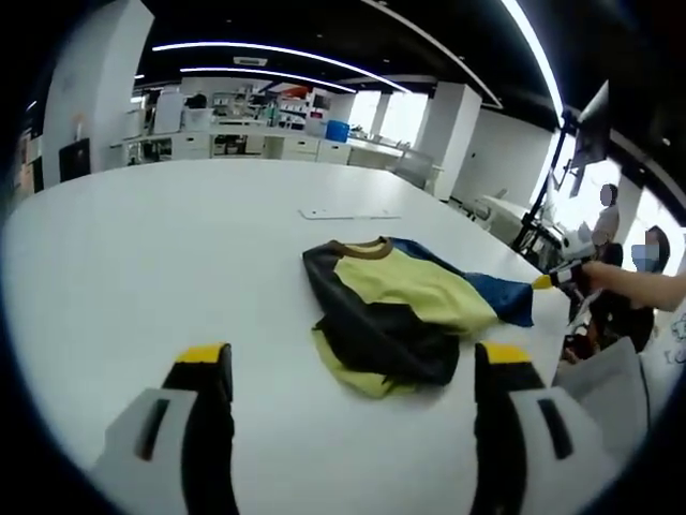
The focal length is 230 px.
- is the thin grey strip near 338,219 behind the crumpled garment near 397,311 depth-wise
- Yes.
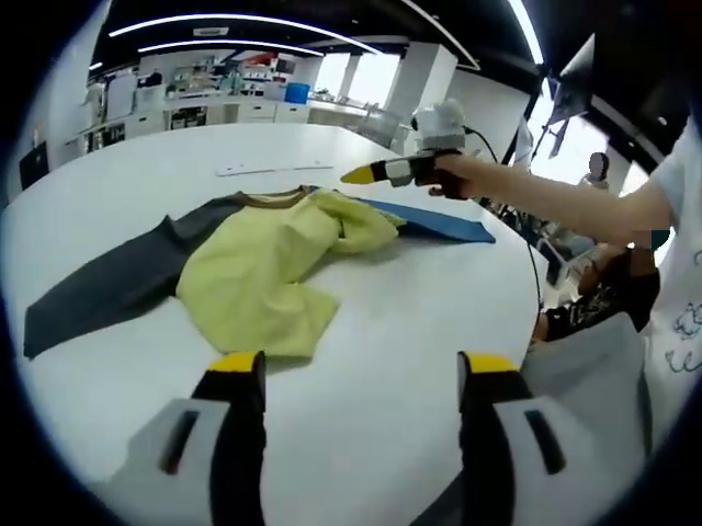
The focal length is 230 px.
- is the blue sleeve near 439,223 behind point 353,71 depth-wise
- No.
